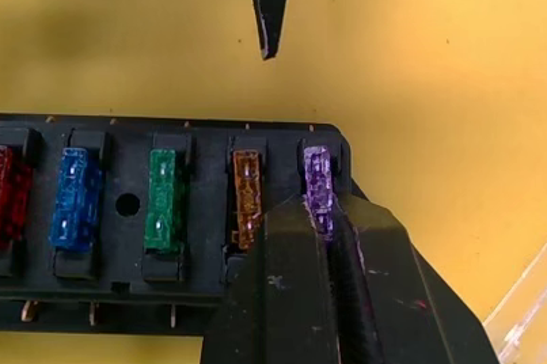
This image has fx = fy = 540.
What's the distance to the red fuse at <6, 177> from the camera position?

0.103 metres

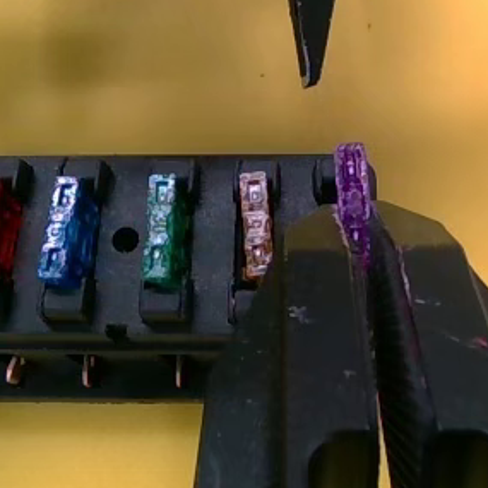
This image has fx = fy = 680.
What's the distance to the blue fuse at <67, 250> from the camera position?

0.112 metres

